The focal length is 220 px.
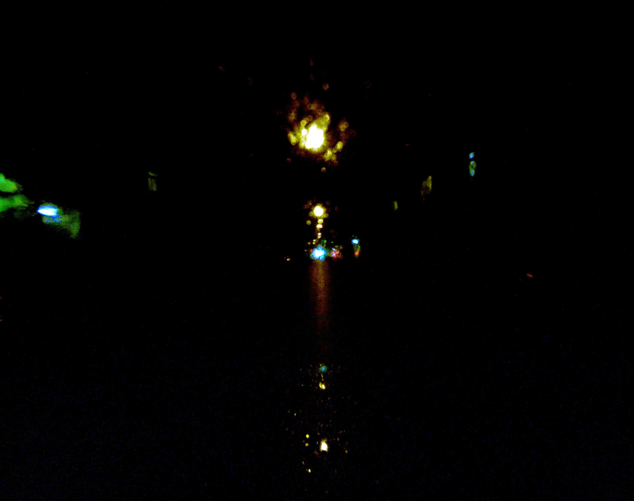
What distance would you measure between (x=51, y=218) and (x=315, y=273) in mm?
15383

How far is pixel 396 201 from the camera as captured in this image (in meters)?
24.3

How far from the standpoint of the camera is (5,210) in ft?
30.6

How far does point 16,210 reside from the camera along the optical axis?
9358 mm

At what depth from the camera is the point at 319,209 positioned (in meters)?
39.1

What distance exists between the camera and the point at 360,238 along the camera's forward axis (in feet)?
145

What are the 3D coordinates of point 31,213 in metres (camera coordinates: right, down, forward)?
(-12.16, -1.65, 9.44)

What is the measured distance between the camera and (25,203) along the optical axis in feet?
29.4

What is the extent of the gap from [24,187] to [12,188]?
0.49 m

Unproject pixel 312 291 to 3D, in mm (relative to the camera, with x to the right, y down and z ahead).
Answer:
(-242, 1674, 9669)

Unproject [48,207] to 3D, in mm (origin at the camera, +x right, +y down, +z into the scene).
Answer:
(-12006, -2022, 9910)

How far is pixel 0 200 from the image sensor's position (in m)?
8.32

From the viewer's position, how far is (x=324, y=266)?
1005 inches

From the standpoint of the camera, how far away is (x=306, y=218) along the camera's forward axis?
184 ft
